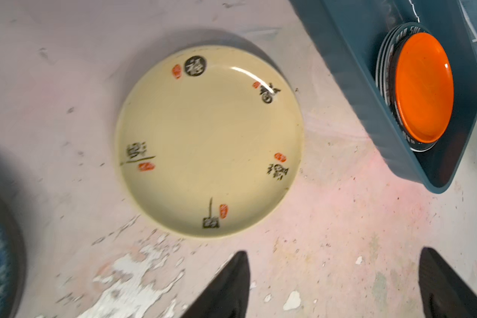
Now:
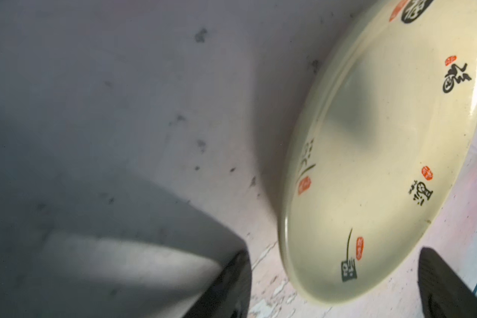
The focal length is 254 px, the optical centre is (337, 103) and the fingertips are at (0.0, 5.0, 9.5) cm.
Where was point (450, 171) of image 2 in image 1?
[297, 151]
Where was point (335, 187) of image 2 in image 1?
[179, 168]
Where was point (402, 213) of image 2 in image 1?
[263, 187]
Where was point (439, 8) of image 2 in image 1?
[216, 63]
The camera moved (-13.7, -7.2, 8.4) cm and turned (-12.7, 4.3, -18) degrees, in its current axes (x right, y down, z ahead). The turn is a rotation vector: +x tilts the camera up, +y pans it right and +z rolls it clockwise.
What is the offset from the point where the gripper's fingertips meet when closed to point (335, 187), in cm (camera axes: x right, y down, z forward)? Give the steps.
Same point in image 1: (179, 168)
Lens distortion: small
Corrected for the turn = (179, 168) rotated by (12.7, -4.3, 18) degrees = (149, 56)
Parallax in x = 149 - 335 = -186 px
Pixels from centre = 149 - 337 = -188 px
Depth = (focal length * move right - pixels from centre * move ahead) / parallax = (254 * (-13.7) - (-188) * 8.4) / (-186) = (-3479.8 - (-1579.2)) / (-186) = -1900.6 / (-186) = 10.2 cm
Right of the camera: about -0.1 cm
Down from the camera: about 3.2 cm
Offset = (right, down, depth) - fingertips = (-0.1, 3.2, 10.2) - (0.0, 5.0, 9.5) = (-0.1, -1.8, 0.7) cm
Would the fingertips close on that exact spot? maybe
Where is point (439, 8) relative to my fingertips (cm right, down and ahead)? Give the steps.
Same point in image 1: (216, 63)
Lens distortion: small
Corrected for the turn = (216, 63) rotated by (12.7, -4.3, 18) degrees = (211, -44)
Parallax in x = 211 - 439 = -228 px
Pixels from centre = 211 - 337 = -126 px
Depth = (focal length * move right - pixels from centre * move ahead) / parallax = (254 * (-13.7) - (-126) * 8.4) / (-228) = (-3479.8 - (-1058.4)) / (-228) = -2421.4 / (-228) = 10.6 cm
Right of the camera: about 4.3 cm
Down from the camera: about -3.8 cm
Offset = (right, down, depth) - fingertips = (4.3, -3.8, 10.6) - (0.0, 5.0, 9.5) = (4.3, -8.8, 1.1) cm
Would the fingertips close on that exact spot? no
